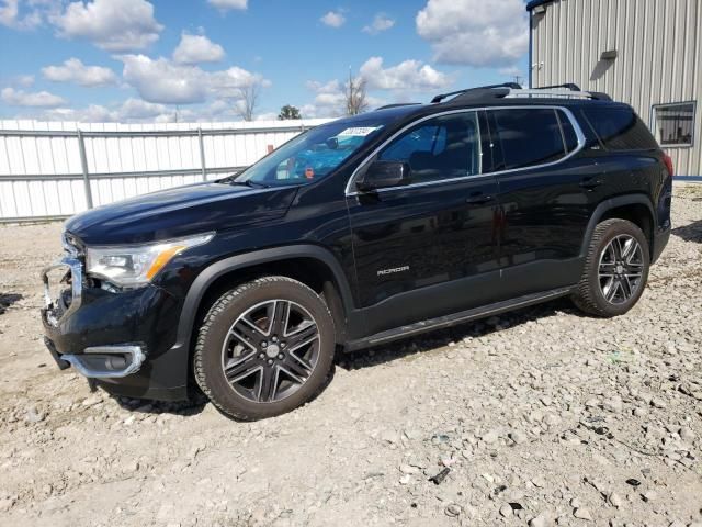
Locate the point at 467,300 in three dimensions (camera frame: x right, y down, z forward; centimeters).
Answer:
(83, 26, 387)

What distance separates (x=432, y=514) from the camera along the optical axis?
2.43 metres

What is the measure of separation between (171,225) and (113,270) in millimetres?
395

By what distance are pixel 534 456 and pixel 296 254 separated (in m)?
1.69

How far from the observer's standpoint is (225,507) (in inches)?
101

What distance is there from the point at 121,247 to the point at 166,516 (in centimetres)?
137

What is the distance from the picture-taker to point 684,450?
9.07 feet

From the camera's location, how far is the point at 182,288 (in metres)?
2.93

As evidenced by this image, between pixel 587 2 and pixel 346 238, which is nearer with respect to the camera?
pixel 346 238

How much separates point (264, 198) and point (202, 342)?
91cm

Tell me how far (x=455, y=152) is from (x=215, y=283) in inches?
76.0

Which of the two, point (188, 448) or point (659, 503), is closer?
point (659, 503)

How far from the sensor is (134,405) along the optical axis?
3.59 m

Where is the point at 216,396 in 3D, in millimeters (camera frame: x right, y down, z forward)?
(-765, 759, 3094)

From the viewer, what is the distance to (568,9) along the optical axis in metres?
16.4

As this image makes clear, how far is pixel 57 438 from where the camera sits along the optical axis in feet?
10.6

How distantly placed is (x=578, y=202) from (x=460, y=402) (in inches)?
78.1

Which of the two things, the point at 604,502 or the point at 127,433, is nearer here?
the point at 604,502

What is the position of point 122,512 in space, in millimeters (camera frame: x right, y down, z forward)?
(-1080, 1173, 2566)

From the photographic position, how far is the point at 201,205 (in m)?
3.13

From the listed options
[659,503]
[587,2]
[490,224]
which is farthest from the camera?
[587,2]

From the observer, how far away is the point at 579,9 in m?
16.0

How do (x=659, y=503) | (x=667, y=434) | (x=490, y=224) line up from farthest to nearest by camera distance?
(x=490, y=224)
(x=667, y=434)
(x=659, y=503)
